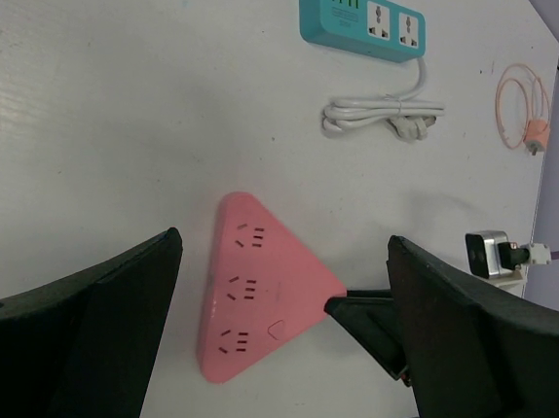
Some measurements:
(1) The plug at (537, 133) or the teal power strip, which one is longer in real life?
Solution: the teal power strip
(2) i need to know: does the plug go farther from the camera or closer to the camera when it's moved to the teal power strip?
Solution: closer
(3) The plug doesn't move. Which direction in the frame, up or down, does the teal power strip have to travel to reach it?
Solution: down
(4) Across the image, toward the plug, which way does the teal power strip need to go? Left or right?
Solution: right
